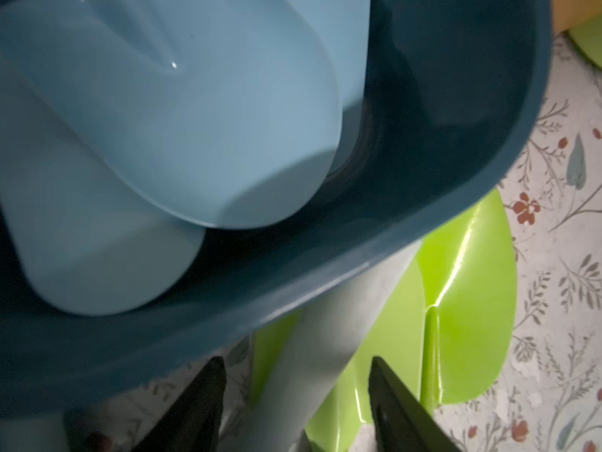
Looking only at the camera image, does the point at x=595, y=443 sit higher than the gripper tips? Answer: no
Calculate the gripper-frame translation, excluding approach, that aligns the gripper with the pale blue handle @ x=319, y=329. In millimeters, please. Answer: right: 8 millimetres, then up: 20 millimetres
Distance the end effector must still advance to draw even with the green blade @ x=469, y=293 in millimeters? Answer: roughly 34 millimetres
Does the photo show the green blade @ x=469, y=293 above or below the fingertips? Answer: above
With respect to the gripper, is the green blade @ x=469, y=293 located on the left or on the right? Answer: right
